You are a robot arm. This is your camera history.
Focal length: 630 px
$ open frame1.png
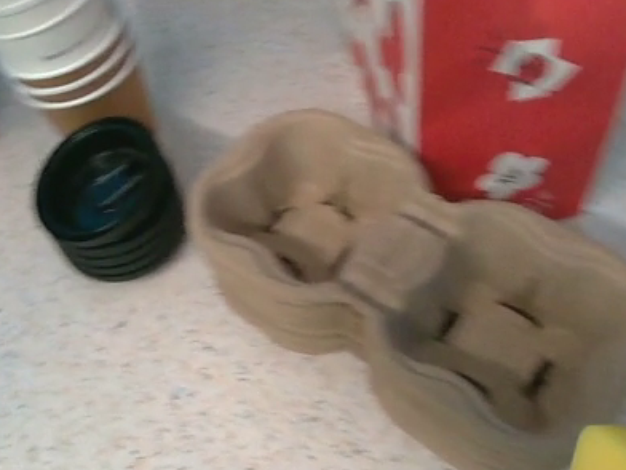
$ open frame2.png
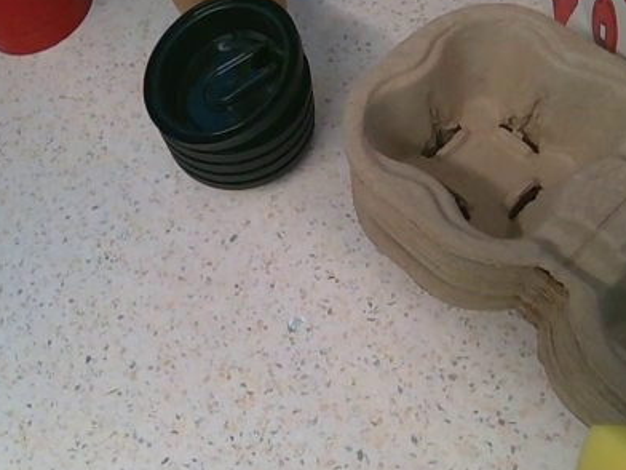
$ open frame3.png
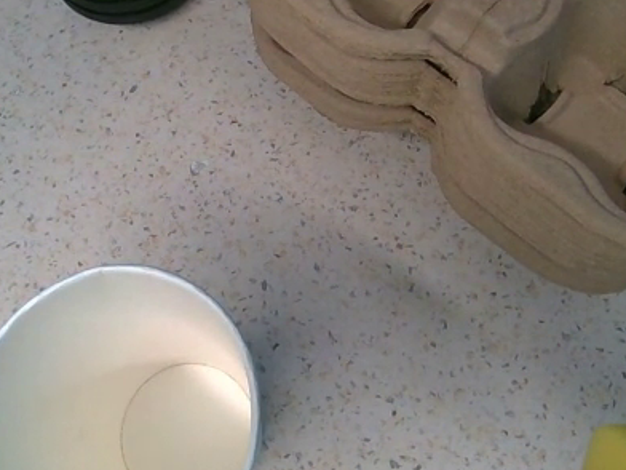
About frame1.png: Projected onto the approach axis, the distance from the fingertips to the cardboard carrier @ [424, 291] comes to 17.1 cm.
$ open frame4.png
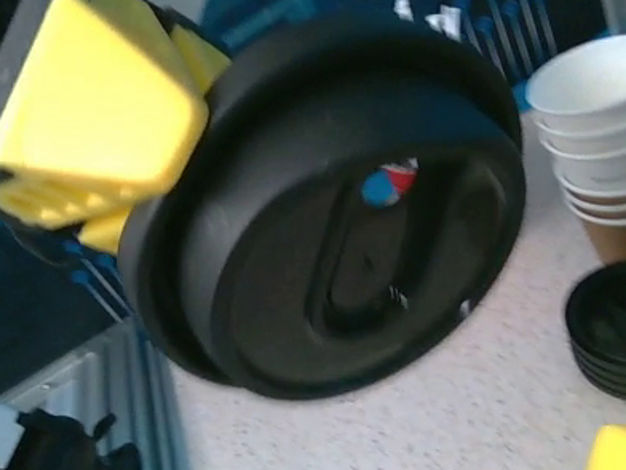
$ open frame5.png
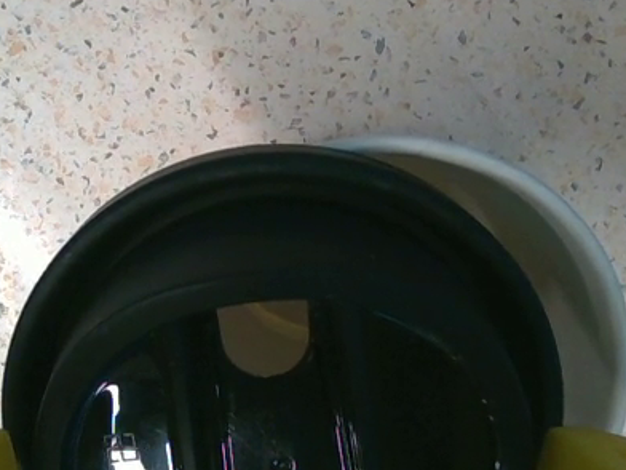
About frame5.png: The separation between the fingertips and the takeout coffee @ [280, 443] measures 0.2 cm.
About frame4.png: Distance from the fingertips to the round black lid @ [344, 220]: 4.1 cm.
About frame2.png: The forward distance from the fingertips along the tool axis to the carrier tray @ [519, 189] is 17.7 cm.
